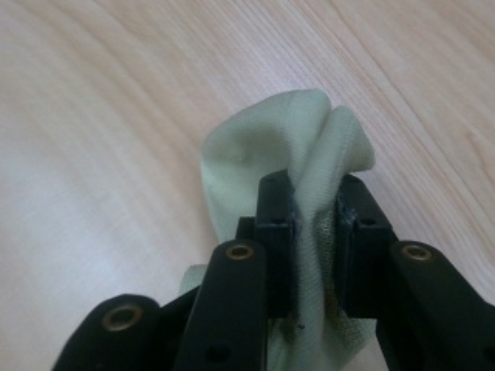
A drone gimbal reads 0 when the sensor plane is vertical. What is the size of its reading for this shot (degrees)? 75
